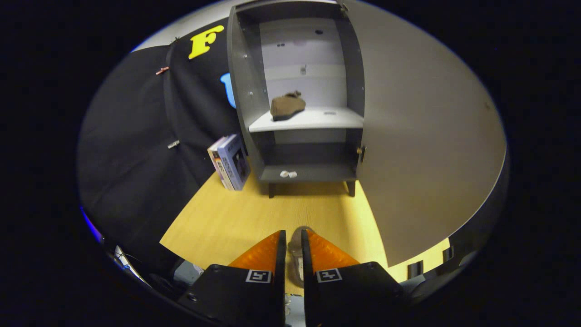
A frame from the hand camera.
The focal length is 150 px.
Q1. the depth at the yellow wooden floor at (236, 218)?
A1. Maybe 227 mm.

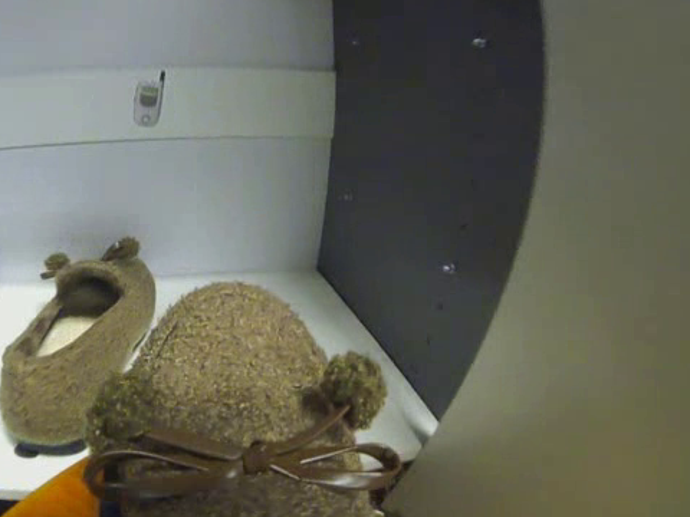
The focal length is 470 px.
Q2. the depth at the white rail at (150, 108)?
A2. Maybe 378 mm.

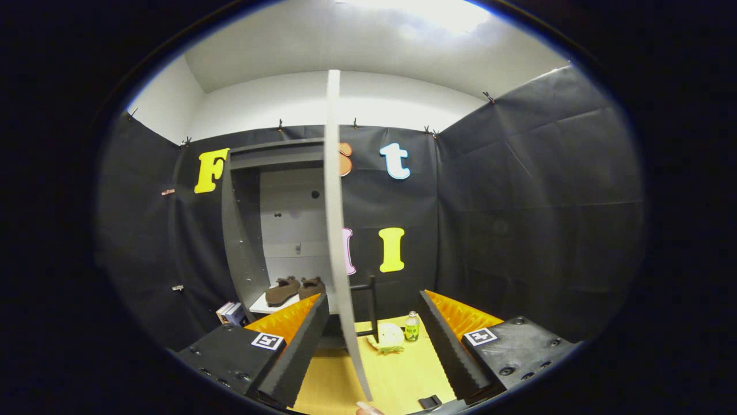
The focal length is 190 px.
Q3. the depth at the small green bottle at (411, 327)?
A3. Maybe 658 mm.

